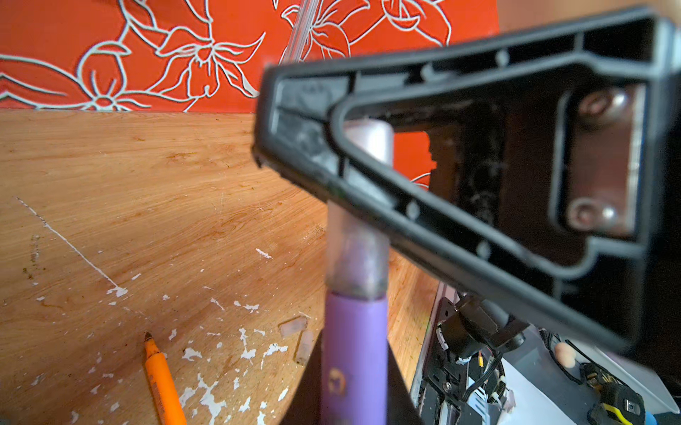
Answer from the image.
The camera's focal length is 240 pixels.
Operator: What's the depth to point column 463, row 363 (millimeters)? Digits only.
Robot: 413
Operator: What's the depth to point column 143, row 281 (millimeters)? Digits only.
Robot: 288
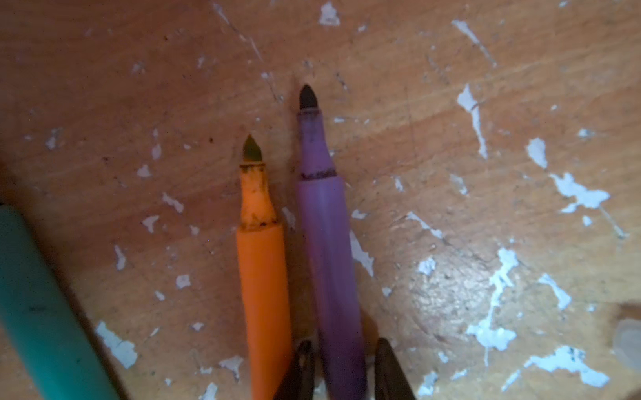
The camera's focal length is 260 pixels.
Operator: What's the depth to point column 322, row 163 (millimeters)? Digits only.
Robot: 79
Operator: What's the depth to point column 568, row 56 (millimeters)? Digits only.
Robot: 79
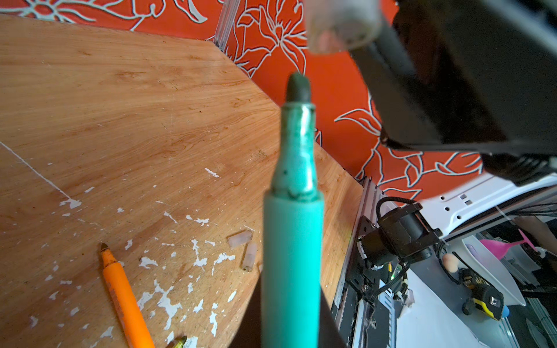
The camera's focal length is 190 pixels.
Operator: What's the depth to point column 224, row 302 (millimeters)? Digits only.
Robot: 245
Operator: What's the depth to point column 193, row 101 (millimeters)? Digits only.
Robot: 447
